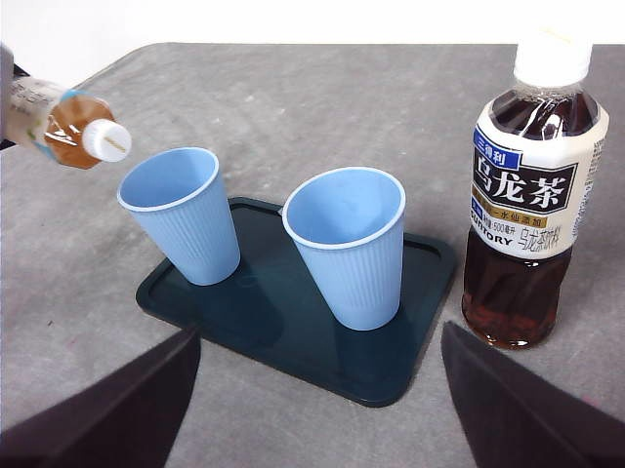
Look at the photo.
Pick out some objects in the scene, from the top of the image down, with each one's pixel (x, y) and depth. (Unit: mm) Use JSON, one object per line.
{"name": "light blue cup", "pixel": [177, 196], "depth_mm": 405}
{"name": "light blue cup", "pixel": [346, 224], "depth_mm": 350}
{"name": "black tray", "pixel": [270, 311], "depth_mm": 376}

